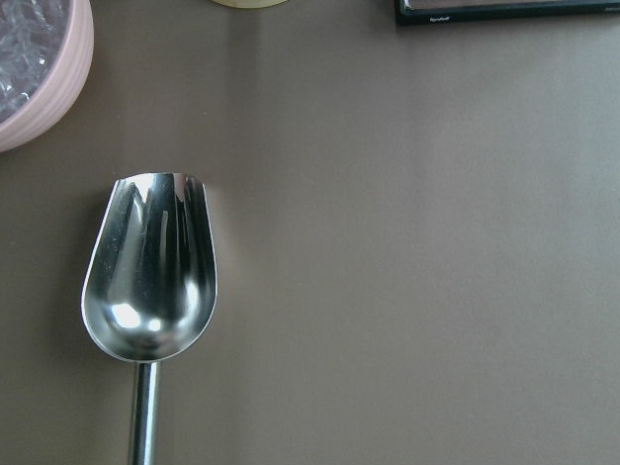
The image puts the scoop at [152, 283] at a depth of 35.3 cm.
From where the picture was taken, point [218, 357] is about 37.2 cm away.
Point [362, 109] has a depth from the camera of 38.4 cm.
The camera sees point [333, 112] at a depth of 38.4 cm.
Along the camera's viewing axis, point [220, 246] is 37.7 cm out.
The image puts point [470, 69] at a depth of 38.6 cm.
